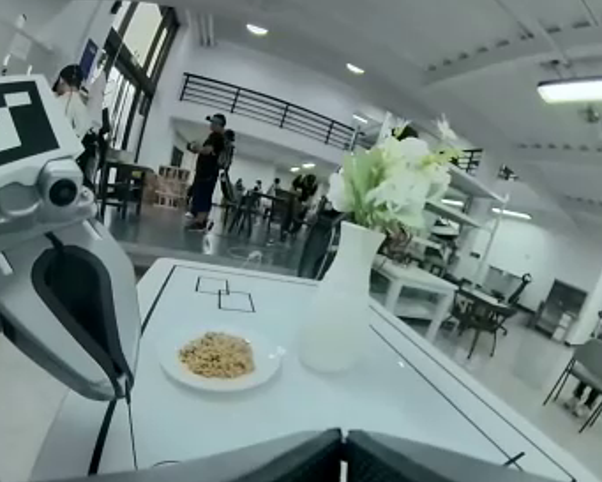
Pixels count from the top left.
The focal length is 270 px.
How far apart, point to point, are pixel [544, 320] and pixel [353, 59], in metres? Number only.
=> 6.02
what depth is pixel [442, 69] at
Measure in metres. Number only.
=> 2.50
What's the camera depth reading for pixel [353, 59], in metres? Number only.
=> 2.69
